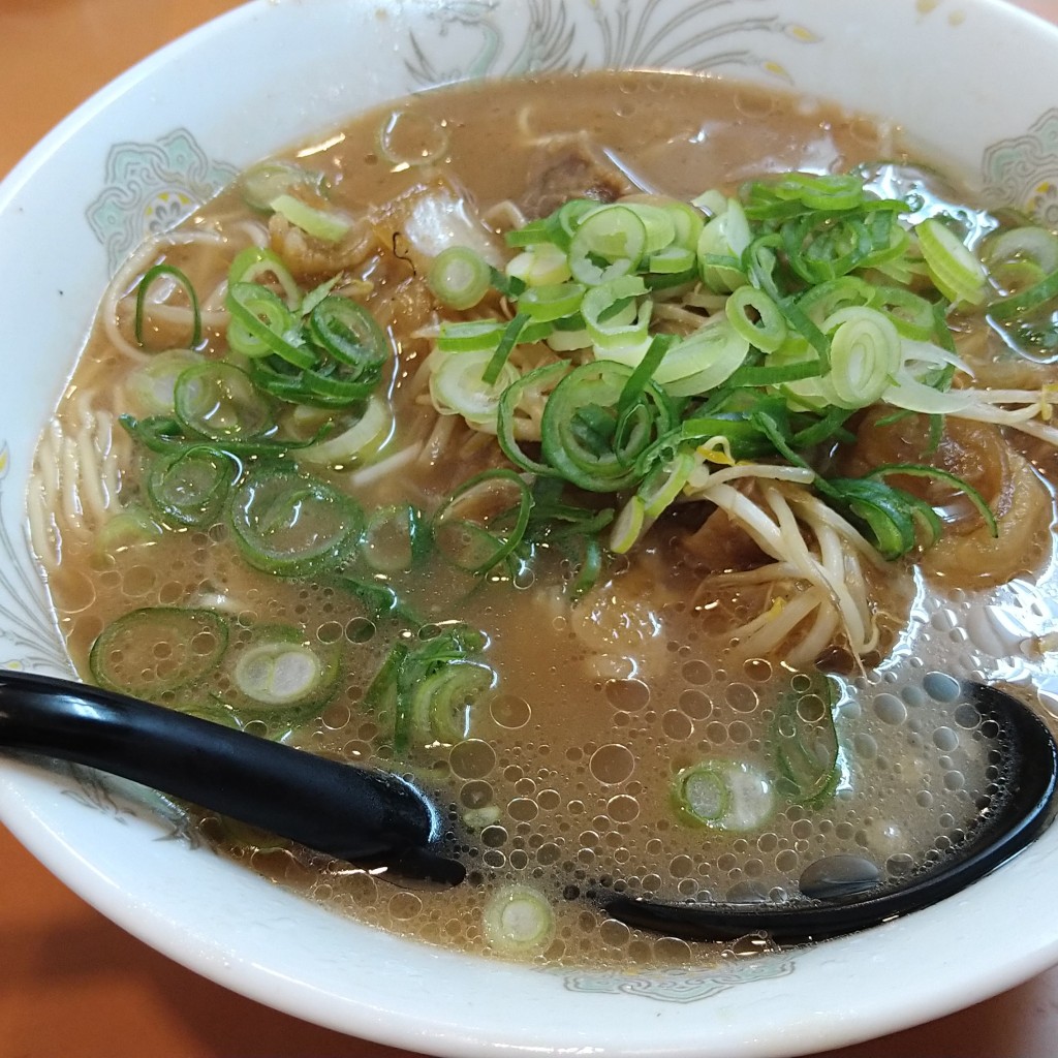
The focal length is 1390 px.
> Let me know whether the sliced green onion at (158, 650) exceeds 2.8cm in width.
No
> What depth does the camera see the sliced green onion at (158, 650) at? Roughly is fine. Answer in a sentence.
Seen from the camera, the sliced green onion at (158, 650) lies at a depth of 24cm.
